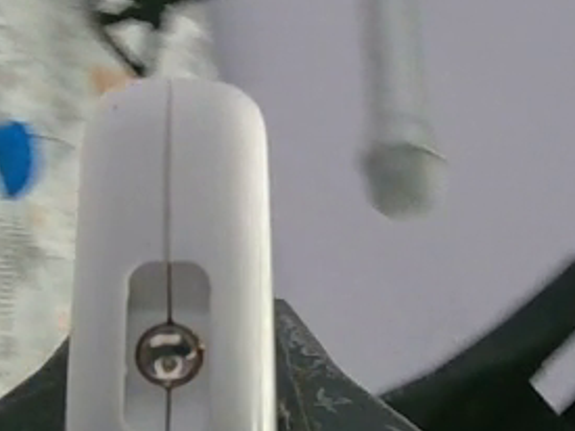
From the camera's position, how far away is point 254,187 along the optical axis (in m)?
0.075

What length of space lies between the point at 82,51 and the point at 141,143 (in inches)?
26.65

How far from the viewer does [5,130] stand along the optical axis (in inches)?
22.86

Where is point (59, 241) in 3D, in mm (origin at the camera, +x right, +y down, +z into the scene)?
(-166, 19, 640)

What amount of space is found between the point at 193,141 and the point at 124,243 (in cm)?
1.0

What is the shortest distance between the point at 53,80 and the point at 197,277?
63.5cm

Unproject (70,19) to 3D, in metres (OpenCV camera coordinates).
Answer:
(-0.176, -0.158, 0.711)

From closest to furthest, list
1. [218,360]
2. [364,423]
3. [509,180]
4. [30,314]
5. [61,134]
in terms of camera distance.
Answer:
[218,360] < [364,423] < [30,314] < [61,134] < [509,180]

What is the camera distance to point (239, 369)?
68mm

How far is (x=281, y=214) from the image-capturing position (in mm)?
979

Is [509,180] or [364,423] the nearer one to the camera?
[364,423]

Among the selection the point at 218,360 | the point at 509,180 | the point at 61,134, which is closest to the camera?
the point at 218,360

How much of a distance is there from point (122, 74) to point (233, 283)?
28.73 inches

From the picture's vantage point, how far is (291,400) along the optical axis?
0.098m

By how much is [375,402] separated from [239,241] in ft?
0.112

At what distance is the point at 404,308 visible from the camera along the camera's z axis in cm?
93.4

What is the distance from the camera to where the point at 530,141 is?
0.893m

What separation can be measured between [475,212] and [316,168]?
171 millimetres

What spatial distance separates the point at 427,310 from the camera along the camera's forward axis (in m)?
0.927

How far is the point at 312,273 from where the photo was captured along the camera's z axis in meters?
0.968

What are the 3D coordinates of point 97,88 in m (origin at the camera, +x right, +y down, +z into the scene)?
(-0.158, -0.104, 0.729)

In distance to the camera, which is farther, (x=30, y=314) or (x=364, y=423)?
(x=30, y=314)
